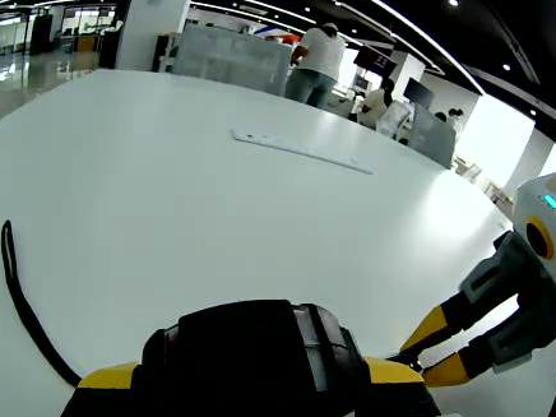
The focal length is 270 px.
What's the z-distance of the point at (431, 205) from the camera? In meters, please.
0.505 meters

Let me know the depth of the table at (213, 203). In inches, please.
10.1 inches

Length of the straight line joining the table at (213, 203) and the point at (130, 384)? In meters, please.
0.200 meters

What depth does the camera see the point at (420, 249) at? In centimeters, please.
33.0 centimeters

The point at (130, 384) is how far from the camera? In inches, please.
2.7 inches

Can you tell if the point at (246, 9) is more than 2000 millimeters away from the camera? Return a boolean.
True

